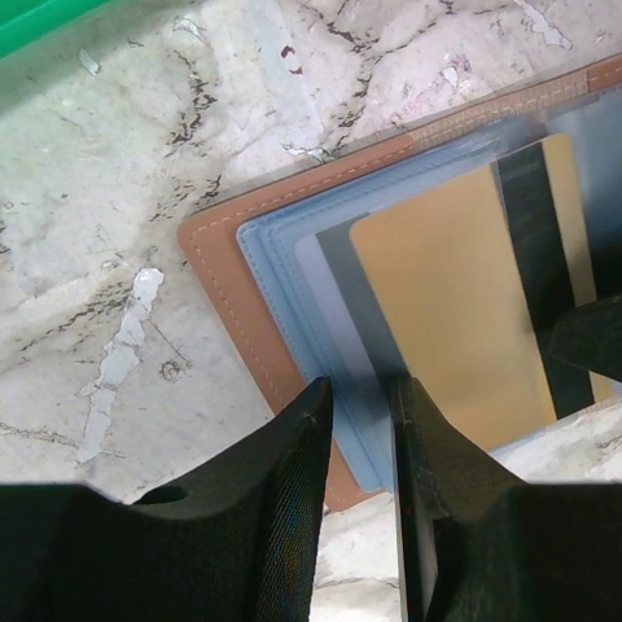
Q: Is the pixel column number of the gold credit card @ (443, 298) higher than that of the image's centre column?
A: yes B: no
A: A
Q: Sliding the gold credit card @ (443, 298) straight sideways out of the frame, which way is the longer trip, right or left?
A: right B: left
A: B
